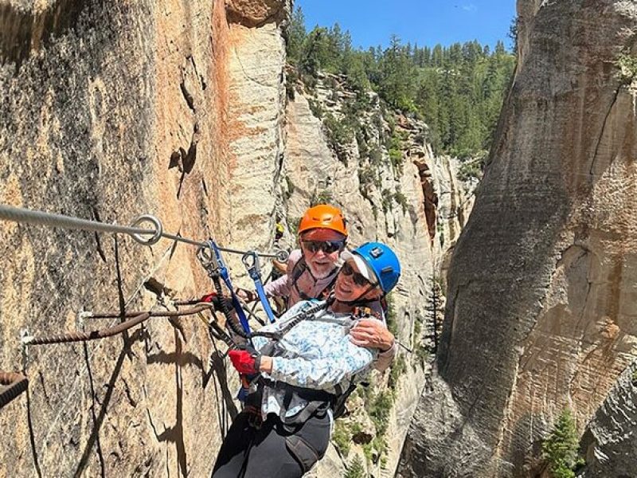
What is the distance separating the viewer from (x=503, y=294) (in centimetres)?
927

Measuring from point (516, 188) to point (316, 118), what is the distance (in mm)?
15613

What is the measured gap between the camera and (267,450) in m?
2.68

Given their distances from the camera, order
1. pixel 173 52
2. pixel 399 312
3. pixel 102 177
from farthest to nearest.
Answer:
pixel 399 312, pixel 173 52, pixel 102 177

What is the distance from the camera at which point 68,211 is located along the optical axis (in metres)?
2.27

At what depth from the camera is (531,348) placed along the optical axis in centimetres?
893

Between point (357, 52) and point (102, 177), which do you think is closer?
point (102, 177)

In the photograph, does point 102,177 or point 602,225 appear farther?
point 602,225

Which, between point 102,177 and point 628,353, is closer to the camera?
point 102,177

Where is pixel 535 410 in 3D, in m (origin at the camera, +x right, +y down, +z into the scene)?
(3.21, 2.54, 8.80)

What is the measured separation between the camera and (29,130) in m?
1.97

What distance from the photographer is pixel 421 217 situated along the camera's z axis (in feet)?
103

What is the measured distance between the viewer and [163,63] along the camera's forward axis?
140 inches

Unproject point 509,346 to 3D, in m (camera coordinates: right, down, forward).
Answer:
(2.92, 1.64, 9.11)

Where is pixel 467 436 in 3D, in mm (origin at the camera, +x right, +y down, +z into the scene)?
(2343, 3122, 9391)

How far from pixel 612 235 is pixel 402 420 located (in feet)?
54.6

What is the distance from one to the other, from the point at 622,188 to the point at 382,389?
15291 millimetres

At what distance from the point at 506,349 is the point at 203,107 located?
6446mm

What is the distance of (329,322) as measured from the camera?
2797 mm

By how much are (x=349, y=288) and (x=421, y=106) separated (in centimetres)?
4122

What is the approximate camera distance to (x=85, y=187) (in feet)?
7.90

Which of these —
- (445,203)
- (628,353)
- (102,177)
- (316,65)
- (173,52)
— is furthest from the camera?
(445,203)

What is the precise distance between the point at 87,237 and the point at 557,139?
8075 mm
